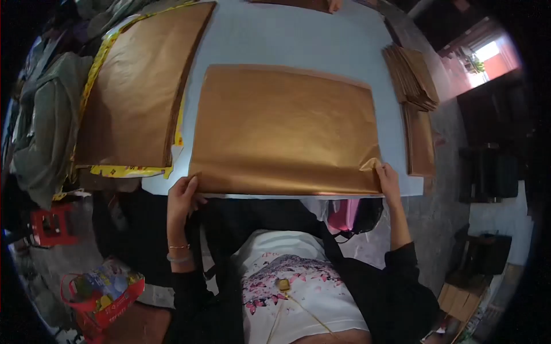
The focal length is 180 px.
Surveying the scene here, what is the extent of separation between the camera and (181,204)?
0.343 meters

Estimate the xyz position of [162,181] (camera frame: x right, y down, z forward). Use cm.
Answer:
(-26.7, 1.6, 37.6)

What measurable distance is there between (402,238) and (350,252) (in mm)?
714

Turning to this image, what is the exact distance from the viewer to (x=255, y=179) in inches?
15.48

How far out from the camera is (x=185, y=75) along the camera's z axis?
40.6 centimetres

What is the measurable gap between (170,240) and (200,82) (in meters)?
0.411

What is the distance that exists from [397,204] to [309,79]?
1.353 ft

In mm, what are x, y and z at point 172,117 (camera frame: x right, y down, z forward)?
(-256, -152, 392)

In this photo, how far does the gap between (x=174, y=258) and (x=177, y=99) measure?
1.321ft

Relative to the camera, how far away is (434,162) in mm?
458

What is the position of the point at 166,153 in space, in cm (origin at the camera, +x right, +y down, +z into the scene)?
(-26.2, -5.4, 38.7)

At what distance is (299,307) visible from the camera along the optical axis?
19.1cm

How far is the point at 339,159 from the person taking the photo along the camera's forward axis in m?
0.430

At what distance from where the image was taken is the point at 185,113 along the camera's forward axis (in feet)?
1.313

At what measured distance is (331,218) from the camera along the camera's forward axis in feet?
3.123

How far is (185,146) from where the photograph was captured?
1.291 feet

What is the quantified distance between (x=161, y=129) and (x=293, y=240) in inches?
17.72
